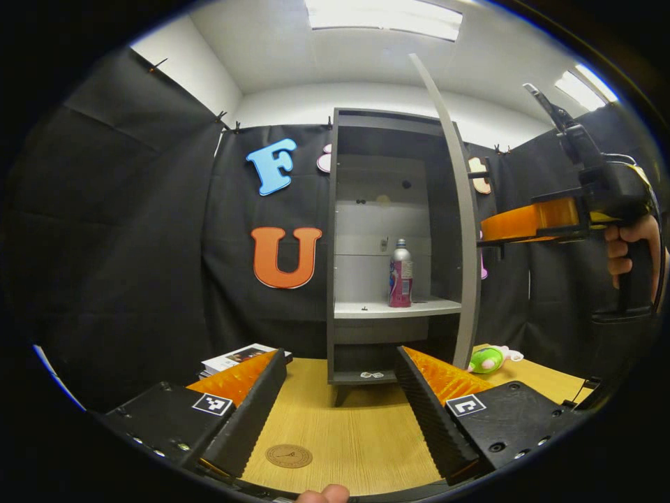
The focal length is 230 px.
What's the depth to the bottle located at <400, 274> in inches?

21 inches

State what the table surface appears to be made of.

The table surface appears to be made of light-coloured wood.

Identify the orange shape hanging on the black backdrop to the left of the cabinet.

It is a decorative letter U.

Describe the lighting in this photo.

Bright indoor ceiling lighting

